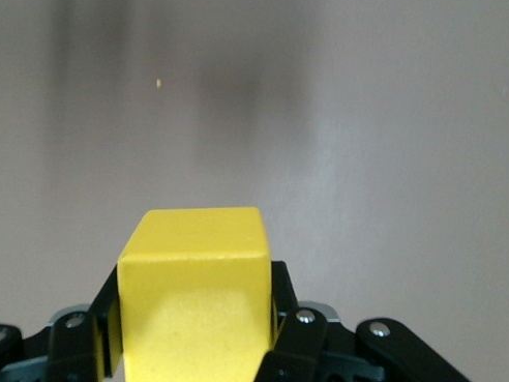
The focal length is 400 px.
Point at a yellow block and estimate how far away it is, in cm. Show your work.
Position in the image: (193, 268)
Edges: (120, 295), (270, 295)
Size in pixels = 270 − 120 = 150 px
True size ≈ 4.8 cm
Depth = focal length × true size ÷ size in pixels = 400 × 4.8 ÷ 150 = 12.8 cm
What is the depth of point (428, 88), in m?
0.340
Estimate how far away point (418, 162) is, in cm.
34.4
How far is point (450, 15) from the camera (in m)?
0.335
